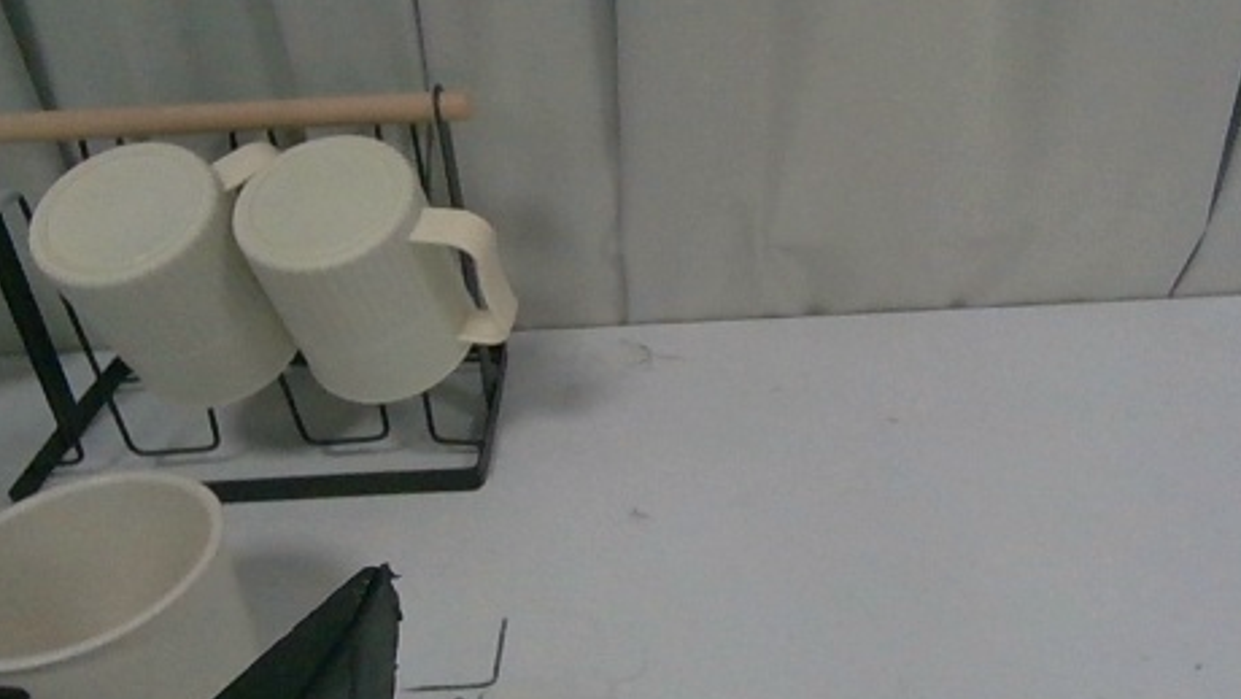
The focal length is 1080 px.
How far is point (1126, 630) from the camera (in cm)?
43.4
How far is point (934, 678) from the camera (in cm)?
41.6
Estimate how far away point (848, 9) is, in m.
0.531
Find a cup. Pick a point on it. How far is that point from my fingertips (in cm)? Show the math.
Where the fingertips would meet: pixel (789, 573), depth ~ 10.0 cm
Cup: pixel (341, 236), depth ~ 42.6 cm
Forward = object depth - fingertip depth = 42.6 - 10.0 = 32.6 cm
Right of the fingertips ~ -15.3 cm
Down from the fingertips ~ -6.0 cm
Distance = sqrt(forward**2 + right**2 + down**2) = sqrt(32.6**2 + (-15.3)**2 + (-6.0)**2) = 36.5 cm
